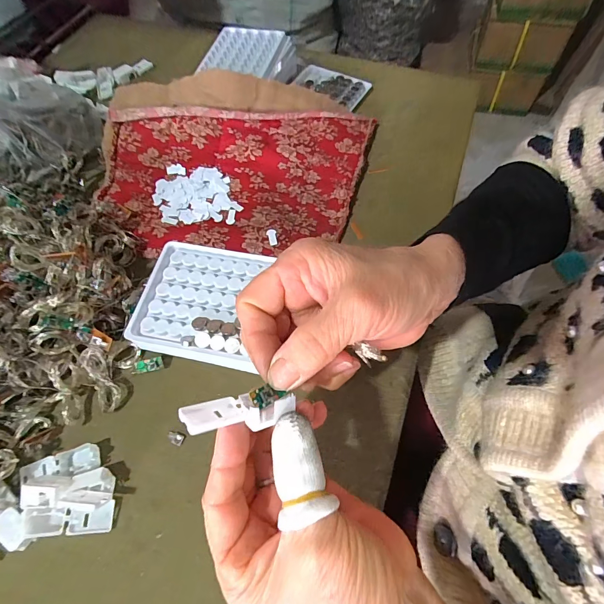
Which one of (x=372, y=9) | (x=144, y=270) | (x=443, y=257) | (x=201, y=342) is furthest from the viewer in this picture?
(x=372, y=9)

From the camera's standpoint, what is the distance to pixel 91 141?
40.7 cm

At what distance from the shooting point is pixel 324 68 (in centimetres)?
48.0

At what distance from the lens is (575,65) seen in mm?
1491

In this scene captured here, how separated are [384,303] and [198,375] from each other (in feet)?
0.605

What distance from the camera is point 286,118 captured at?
389 mm

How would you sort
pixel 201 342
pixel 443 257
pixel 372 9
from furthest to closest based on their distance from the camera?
pixel 372 9, pixel 201 342, pixel 443 257

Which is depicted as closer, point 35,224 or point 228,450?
point 228,450

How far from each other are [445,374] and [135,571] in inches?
11.75

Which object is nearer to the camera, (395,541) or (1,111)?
(395,541)

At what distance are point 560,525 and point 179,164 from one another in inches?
16.87

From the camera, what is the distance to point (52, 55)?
21.32 inches

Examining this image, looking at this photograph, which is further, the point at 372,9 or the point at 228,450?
the point at 372,9

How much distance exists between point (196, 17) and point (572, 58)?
5.068ft

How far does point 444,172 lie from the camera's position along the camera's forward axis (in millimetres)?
393

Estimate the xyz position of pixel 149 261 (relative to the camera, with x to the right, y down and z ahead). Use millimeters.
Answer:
(-150, -40, 349)

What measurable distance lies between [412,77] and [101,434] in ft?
1.777

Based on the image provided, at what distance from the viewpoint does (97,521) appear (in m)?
0.243

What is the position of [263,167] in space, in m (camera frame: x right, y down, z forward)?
(-0.041, -0.143, 0.378)

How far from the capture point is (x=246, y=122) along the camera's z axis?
15.19 inches

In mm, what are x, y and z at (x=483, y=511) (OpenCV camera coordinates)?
(130, 150, 254)

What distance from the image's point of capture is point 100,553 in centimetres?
23.6

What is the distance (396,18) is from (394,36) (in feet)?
0.194
